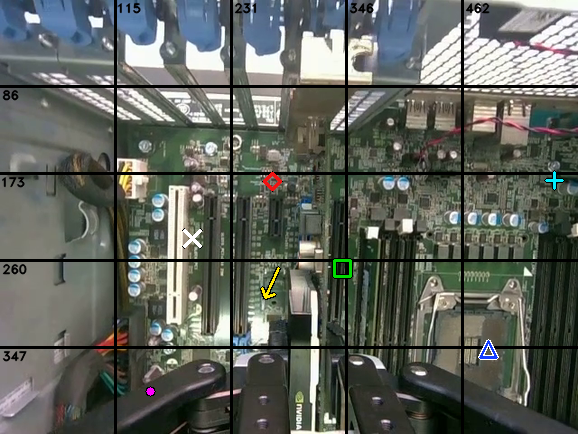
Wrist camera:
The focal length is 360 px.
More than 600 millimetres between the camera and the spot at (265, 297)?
no
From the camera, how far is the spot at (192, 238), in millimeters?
230 millimetres
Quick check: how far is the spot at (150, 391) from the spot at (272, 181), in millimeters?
161 millimetres
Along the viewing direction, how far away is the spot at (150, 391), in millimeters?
87 millimetres
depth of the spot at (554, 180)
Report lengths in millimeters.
239 millimetres
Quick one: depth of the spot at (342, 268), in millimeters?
234 millimetres
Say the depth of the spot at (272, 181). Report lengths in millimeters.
231 millimetres
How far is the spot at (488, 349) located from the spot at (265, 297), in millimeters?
158 millimetres
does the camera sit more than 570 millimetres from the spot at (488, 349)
no
